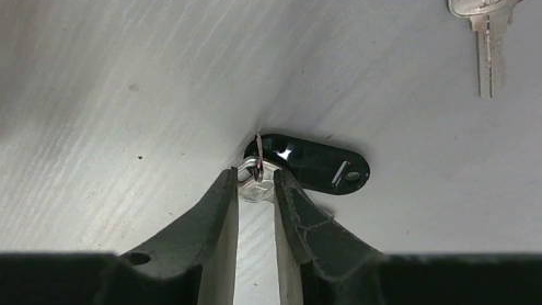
**If only the gripper can move, must it move right to line up with the small silver metal key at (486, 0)? Answer yes or no.**
Yes.

**do the fingertips undershoot the small silver metal key when the gripper goes 10 millimetres forward? Answer yes or no.**
Yes.

